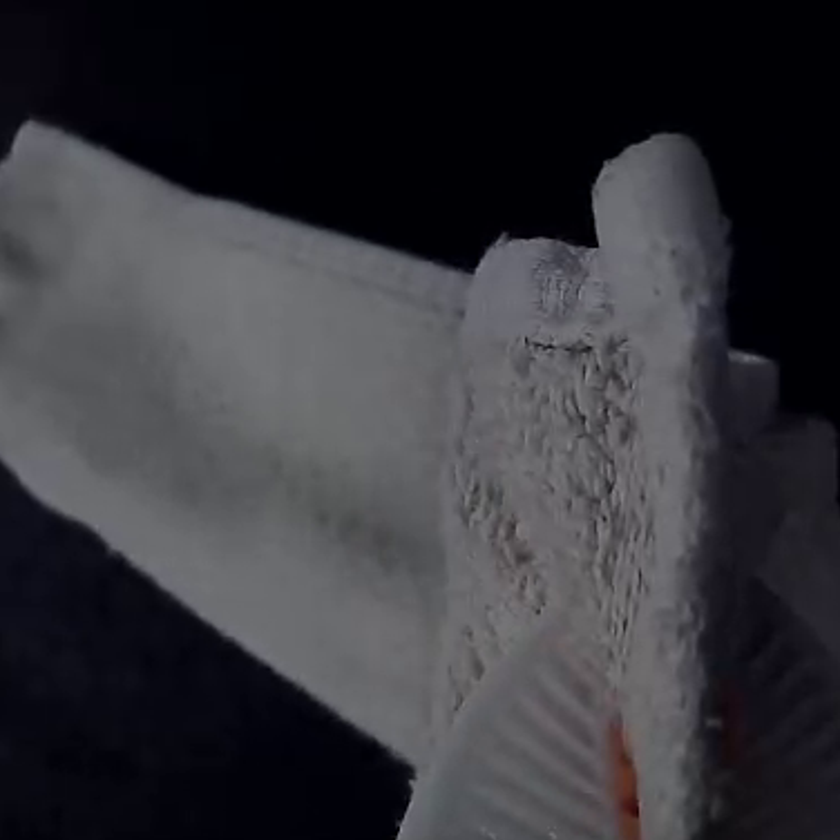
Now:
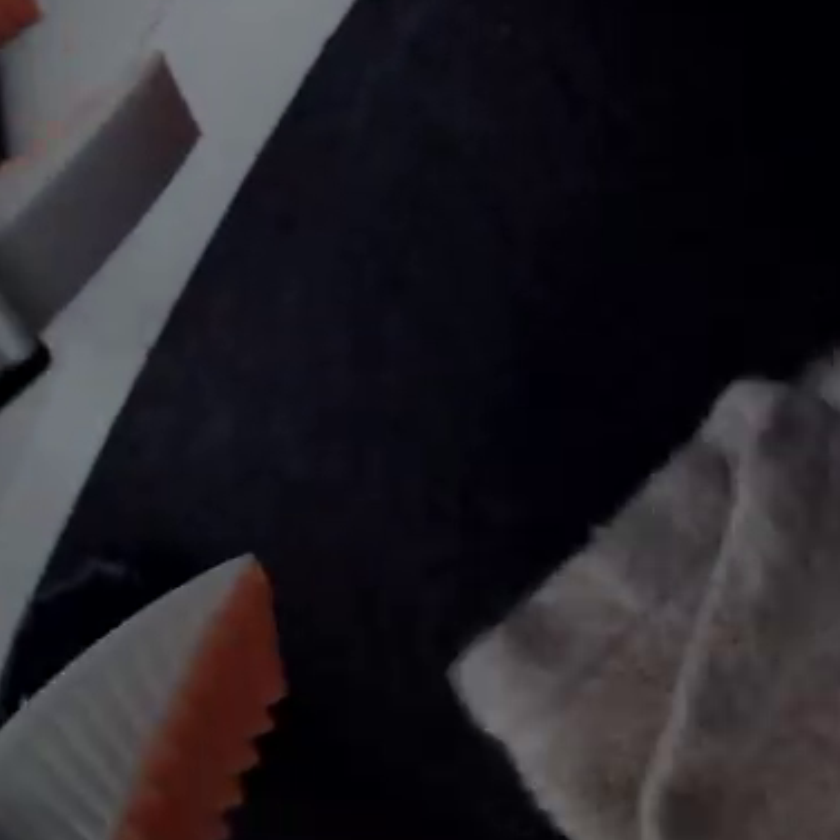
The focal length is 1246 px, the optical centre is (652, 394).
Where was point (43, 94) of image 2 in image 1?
out of view
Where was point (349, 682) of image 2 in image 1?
out of view
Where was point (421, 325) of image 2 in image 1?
out of view
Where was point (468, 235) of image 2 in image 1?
out of view
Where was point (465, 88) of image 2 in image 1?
out of view
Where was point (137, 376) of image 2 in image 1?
out of view
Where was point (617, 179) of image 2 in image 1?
out of view
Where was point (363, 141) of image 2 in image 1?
out of view
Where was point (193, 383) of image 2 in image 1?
out of view
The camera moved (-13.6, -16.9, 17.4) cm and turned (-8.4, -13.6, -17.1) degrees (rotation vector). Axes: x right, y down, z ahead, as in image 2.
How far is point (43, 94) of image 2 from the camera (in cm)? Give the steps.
Match in image 1: out of view, so can't triangulate
Depth by eye ≈ 61.7 cm
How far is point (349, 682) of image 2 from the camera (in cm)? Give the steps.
Match in image 1: out of view, so can't triangulate
Depth by eye ≈ 30.8 cm
